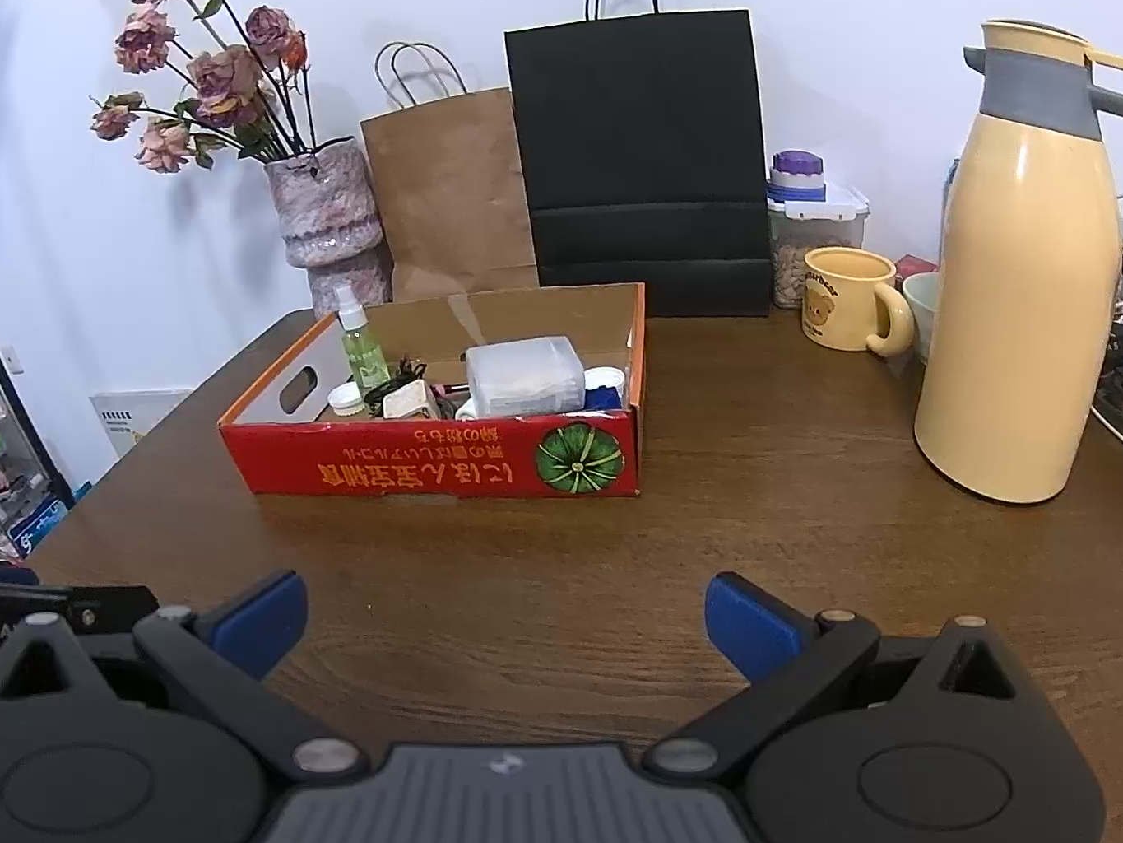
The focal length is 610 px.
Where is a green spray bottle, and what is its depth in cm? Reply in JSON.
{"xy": [356, 346], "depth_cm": 52.8}
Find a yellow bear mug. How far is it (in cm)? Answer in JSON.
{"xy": [847, 309], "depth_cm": 50.2}
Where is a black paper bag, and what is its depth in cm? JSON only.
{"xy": [638, 158], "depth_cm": 56.8}
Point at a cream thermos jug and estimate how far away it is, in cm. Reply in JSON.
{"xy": [1016, 281], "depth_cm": 26.0}
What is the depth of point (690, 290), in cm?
62.4
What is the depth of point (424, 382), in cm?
51.2
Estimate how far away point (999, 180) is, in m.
0.251
